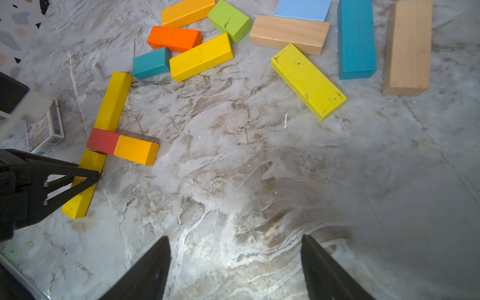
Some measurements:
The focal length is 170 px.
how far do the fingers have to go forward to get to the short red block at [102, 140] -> 0.165 m.
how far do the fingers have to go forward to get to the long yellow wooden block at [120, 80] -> 0.219 m.
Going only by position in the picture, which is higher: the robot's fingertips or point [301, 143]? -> Point [301, 143].
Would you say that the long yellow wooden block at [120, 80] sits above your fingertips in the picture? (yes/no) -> Yes.
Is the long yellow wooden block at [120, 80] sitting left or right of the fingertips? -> Left.
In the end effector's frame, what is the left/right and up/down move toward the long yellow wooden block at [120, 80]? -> Left by 0.185 m, up by 0.060 m.
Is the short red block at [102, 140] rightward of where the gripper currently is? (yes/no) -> No.
